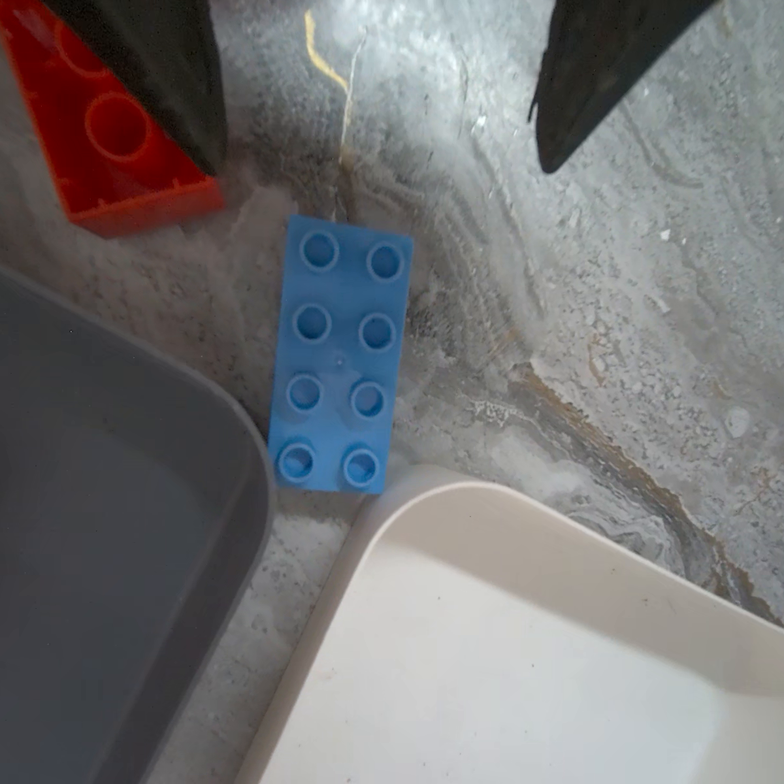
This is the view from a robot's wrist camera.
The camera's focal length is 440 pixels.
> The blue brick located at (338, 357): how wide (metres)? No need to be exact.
0.03 m
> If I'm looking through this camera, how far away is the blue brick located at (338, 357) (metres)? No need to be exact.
0.11 m
